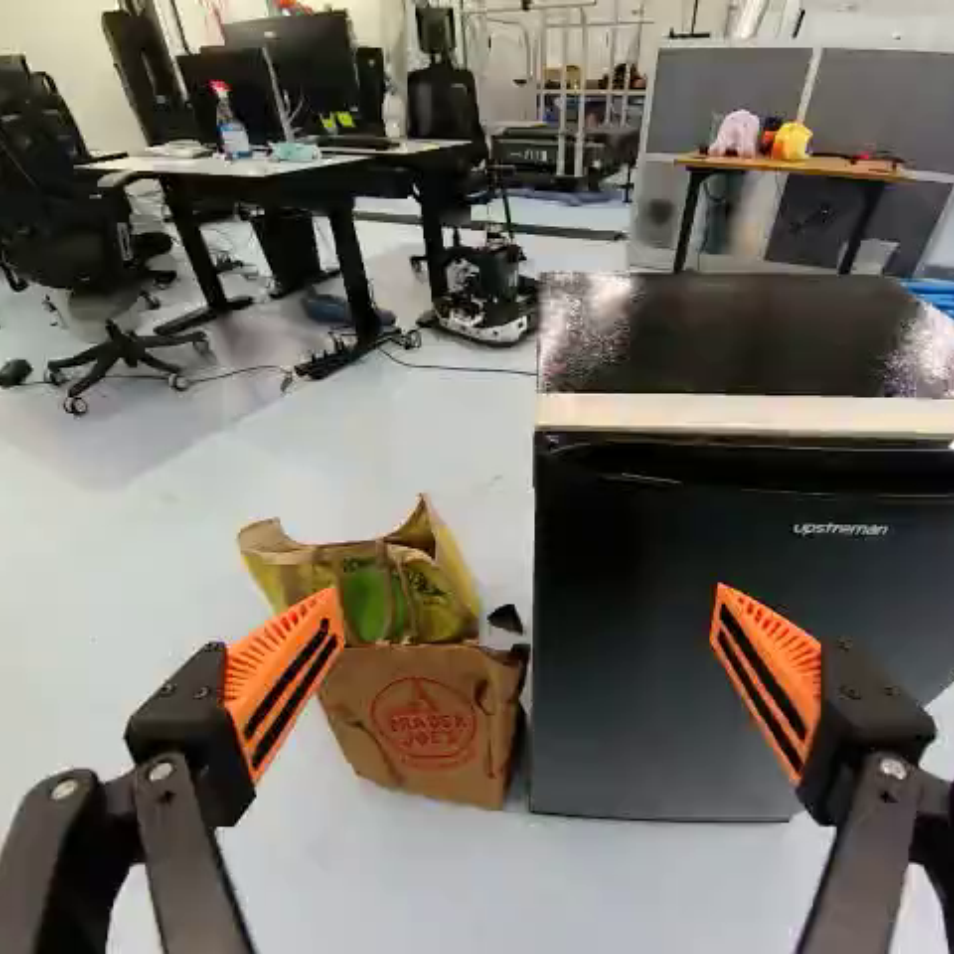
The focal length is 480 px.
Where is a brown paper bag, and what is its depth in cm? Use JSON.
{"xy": [420, 716], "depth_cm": 76.8}
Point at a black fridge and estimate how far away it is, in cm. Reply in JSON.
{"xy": [805, 442], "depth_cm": 33.0}
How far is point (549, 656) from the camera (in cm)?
48.6
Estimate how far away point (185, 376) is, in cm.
207.5
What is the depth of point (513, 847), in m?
0.787
